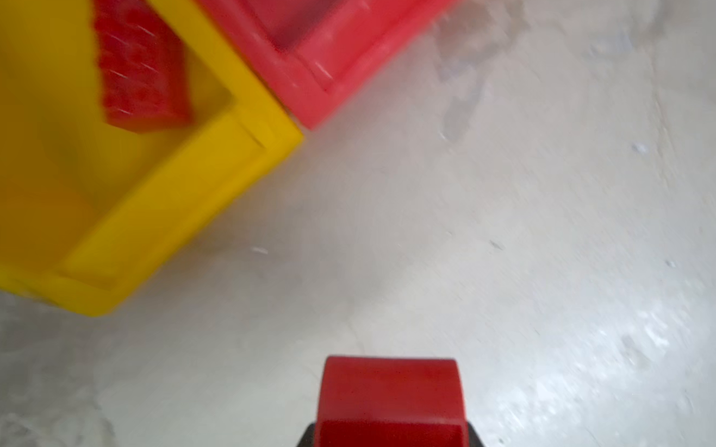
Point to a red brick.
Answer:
(391, 404)

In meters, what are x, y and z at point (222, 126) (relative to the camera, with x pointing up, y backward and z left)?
(0.034, -0.141, 0.050)

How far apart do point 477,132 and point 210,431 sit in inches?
7.69

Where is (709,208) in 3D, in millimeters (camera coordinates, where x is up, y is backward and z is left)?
(7, -154, -162)

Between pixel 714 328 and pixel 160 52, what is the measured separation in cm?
28.0

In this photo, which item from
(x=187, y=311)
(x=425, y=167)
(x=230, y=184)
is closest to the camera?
(x=230, y=184)

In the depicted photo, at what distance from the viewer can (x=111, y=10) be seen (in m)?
0.177

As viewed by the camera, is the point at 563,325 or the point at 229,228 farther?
the point at 229,228

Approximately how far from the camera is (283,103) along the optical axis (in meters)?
0.142

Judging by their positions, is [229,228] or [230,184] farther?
[229,228]

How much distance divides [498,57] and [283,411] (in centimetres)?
19.5

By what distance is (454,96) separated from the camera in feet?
0.567

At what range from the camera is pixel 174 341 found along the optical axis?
0.646 ft

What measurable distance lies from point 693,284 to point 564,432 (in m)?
0.089

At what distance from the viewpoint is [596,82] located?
16.2 cm

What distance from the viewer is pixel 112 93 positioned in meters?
0.177

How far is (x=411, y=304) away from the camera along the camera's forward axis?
0.177 m

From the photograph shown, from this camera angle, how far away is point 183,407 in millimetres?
196
